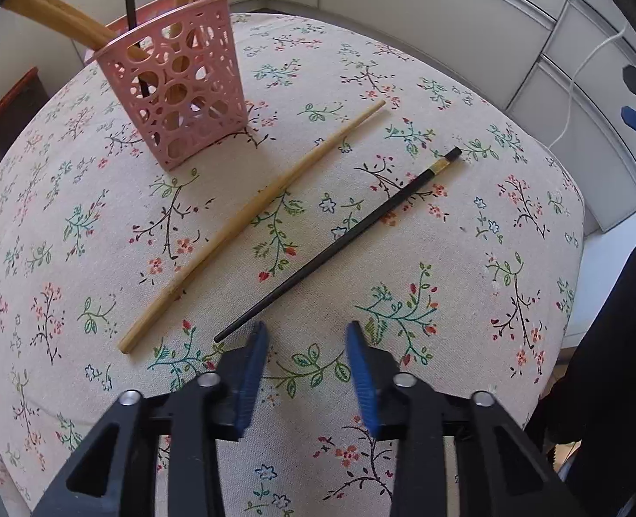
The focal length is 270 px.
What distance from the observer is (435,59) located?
0.559 meters

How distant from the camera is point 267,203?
14.4 centimetres

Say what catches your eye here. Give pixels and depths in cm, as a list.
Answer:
- counter [461, 250]: 14.3 cm
- pink basket [182, 96]: 11.5 cm

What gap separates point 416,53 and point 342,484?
3.034ft

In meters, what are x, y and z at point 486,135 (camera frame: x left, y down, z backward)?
(-0.150, -0.110, -0.186)

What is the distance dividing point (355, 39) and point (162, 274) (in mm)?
312

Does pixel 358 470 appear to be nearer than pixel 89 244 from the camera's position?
Yes

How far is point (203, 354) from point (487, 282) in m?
0.160

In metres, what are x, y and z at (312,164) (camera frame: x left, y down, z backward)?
(0.003, -0.057, -0.157)

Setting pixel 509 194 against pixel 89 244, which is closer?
pixel 89 244

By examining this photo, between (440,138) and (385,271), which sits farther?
(440,138)

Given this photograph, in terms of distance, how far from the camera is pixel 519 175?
17.3 cm

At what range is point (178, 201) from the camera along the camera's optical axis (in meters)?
0.144

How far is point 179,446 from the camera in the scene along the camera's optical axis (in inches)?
1.86

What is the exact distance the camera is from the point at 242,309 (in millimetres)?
124

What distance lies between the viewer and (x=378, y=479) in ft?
0.316

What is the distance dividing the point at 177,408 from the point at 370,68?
11.11 inches

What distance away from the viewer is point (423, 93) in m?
0.198
